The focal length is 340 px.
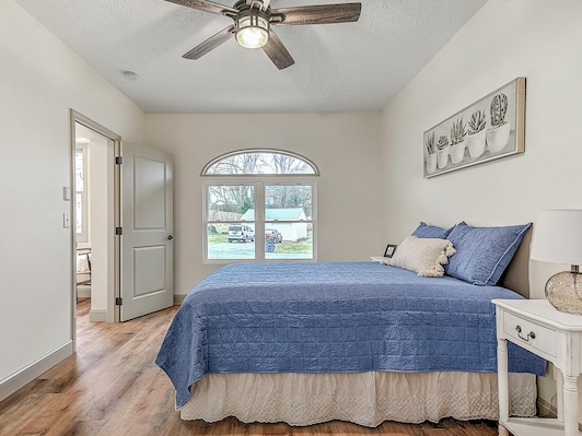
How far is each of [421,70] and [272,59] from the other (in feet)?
5.37

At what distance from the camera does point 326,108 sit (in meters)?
4.49

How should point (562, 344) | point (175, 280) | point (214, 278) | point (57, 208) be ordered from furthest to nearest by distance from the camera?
point (175, 280) > point (57, 208) > point (214, 278) > point (562, 344)

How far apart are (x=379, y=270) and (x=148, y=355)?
2.01 meters

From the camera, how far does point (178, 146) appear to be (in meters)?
4.59

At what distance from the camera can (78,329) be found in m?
3.46

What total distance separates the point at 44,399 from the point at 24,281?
0.79m

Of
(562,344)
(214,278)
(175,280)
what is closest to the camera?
(562,344)

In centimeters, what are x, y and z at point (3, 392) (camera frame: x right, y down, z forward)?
(-180, 110, 203)

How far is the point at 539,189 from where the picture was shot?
197 centimetres

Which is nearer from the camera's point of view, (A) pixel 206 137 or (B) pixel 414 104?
(B) pixel 414 104

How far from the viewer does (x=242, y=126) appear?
15.1 ft

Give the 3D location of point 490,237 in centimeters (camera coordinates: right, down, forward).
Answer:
(120, 12, 216)

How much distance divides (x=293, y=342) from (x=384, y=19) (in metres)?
2.33

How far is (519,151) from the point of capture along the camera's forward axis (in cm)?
210

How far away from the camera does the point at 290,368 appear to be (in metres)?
1.81

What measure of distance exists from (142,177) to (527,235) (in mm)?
3728

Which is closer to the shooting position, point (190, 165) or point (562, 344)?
point (562, 344)

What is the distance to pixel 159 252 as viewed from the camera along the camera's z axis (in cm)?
422

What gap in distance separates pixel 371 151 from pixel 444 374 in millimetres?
3323

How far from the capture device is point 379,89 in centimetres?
390

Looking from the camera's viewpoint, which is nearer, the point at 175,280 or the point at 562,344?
the point at 562,344

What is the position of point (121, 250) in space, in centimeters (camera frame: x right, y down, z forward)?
(-189, 37, 372)
